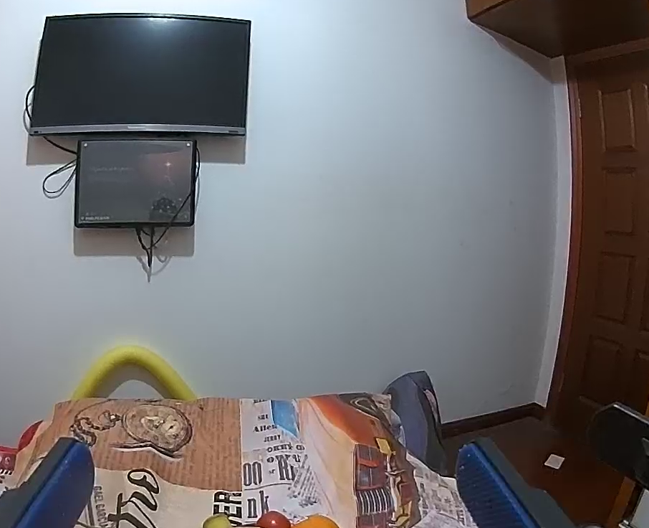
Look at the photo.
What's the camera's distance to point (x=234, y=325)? 1.544m
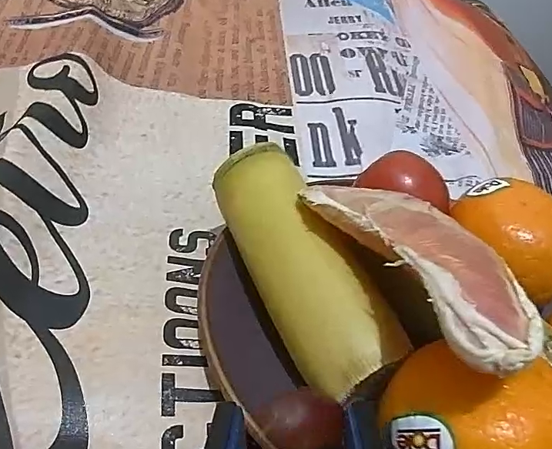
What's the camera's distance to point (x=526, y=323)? 0.097m
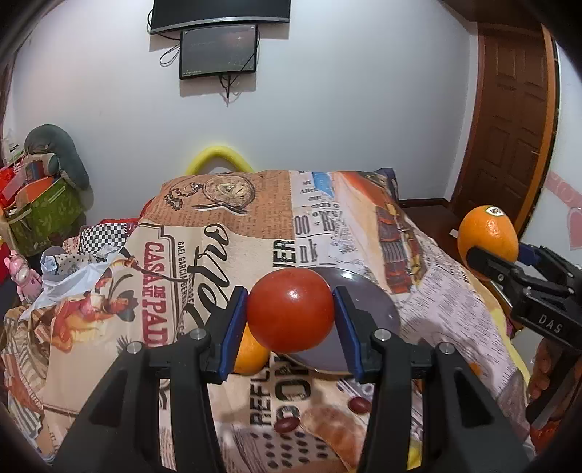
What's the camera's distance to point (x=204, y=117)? 1.033m
